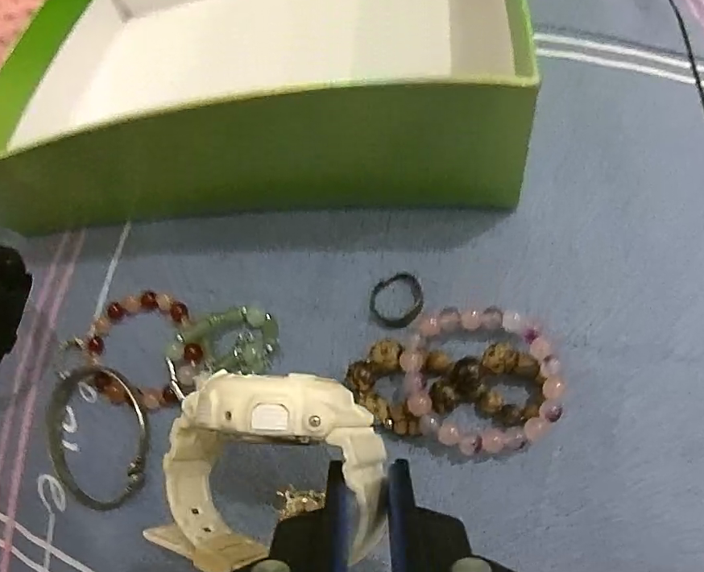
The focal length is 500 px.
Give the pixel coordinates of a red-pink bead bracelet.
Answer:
[146, 301]

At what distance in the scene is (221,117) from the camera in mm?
160

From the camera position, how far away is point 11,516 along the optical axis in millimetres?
186

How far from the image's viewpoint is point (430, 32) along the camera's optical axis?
24.8cm

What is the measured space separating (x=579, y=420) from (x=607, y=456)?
0.017m

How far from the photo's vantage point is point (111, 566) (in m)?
0.169

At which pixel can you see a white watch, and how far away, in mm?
(259, 412), 115 mm

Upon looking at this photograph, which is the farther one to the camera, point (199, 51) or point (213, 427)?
point (199, 51)

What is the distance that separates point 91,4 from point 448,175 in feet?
0.983

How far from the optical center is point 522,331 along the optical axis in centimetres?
17.2

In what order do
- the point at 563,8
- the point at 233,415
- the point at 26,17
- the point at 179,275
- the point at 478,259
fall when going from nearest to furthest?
the point at 233,415, the point at 478,259, the point at 179,275, the point at 563,8, the point at 26,17

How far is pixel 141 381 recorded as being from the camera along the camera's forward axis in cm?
20.0

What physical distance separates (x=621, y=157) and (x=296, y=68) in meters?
0.173

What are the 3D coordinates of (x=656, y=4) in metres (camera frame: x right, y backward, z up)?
(0.191, -0.238, 0.191)

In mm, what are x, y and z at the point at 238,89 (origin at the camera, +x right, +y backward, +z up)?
(-63, -257, 111)

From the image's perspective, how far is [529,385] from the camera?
167mm

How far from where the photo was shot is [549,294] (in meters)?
0.181

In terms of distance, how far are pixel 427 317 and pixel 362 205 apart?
0.057m

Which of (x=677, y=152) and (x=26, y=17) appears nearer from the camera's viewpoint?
(x=677, y=152)
